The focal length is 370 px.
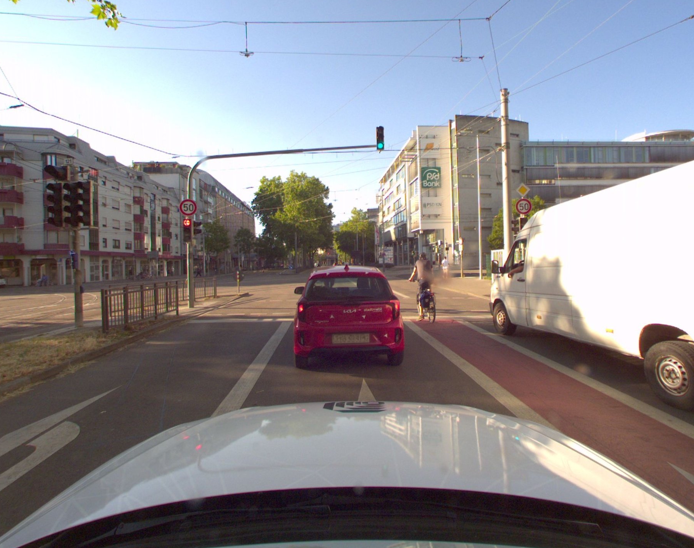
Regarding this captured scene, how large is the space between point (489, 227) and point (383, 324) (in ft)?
213

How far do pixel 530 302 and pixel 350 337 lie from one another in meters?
3.61

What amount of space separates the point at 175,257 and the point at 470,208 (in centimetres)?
5500

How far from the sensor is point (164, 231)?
233 feet

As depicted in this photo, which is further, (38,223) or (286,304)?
(38,223)

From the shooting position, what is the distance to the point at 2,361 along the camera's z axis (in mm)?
5469

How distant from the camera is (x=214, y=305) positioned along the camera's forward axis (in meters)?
14.2

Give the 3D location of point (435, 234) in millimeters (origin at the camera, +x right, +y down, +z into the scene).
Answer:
(16025, -7019, 66808)

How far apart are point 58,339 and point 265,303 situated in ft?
23.2

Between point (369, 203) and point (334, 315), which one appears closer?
point (334, 315)

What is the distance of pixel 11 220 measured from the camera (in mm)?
39366

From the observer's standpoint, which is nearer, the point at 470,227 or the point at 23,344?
the point at 23,344

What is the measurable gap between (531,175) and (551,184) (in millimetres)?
3923

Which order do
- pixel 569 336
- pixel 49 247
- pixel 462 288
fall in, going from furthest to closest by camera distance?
pixel 49 247, pixel 462 288, pixel 569 336

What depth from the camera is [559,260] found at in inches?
230

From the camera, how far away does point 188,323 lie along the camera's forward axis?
9.70 m

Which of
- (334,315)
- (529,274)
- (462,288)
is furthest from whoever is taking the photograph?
(462,288)

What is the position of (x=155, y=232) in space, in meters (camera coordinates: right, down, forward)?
(-33.68, -7.25, 66.24)

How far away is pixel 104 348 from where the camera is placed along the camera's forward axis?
6644 mm

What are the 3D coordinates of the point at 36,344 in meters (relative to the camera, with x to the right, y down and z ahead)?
(-5.42, 1.21, 6.66)

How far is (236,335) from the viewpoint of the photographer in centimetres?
799

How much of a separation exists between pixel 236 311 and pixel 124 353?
215 inches

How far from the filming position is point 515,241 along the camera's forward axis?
24.4 ft
